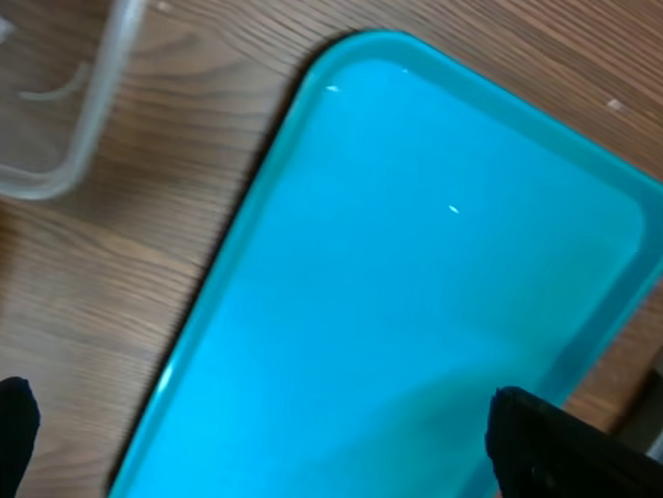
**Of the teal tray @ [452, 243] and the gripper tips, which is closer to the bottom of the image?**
The gripper tips are closer to the bottom edge than the teal tray @ [452, 243].

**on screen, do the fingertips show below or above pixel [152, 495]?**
The fingertips appear above pixel [152, 495] in the frame.

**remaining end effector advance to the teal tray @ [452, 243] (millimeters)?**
Close to 216 millimeters.

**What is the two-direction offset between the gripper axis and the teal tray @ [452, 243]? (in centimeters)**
Move 12.8 centimeters right and 7.5 centimeters down.

